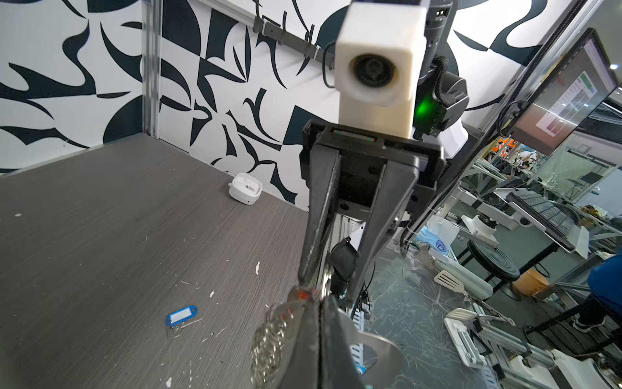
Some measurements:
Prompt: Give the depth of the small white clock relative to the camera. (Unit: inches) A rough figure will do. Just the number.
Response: 27

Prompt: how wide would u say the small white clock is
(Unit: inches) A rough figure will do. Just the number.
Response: 4

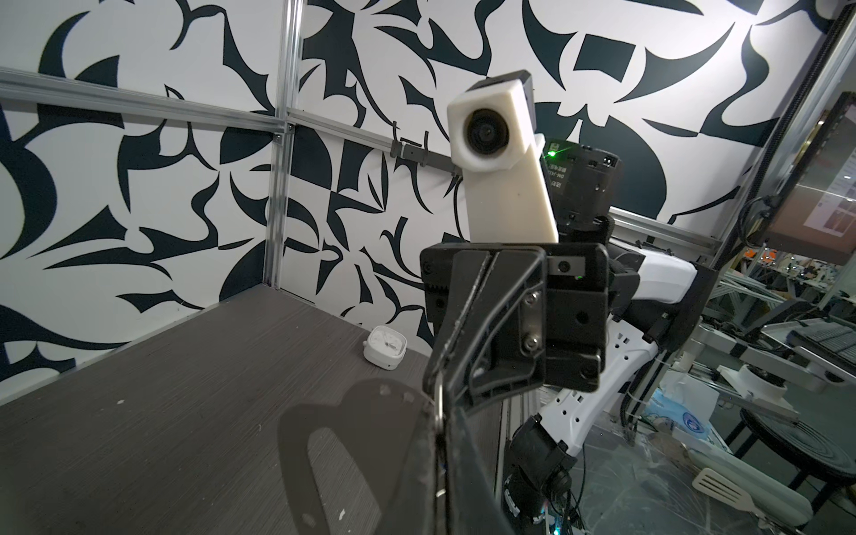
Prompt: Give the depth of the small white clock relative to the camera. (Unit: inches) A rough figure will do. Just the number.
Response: 27

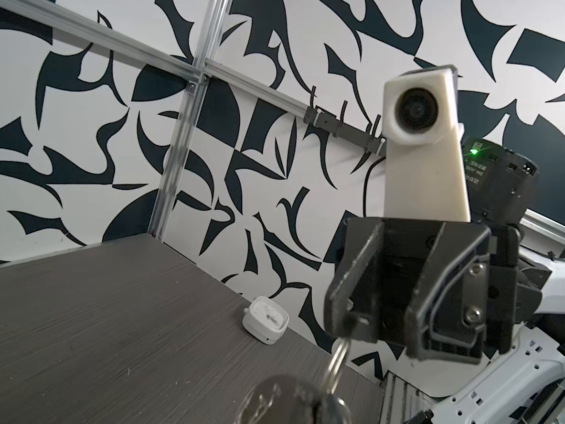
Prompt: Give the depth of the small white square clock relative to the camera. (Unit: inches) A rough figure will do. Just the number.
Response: 27

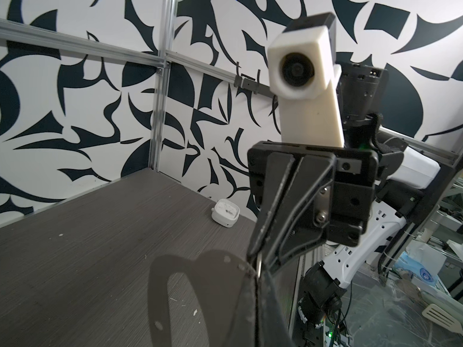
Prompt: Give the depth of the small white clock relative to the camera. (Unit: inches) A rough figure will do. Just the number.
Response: 28

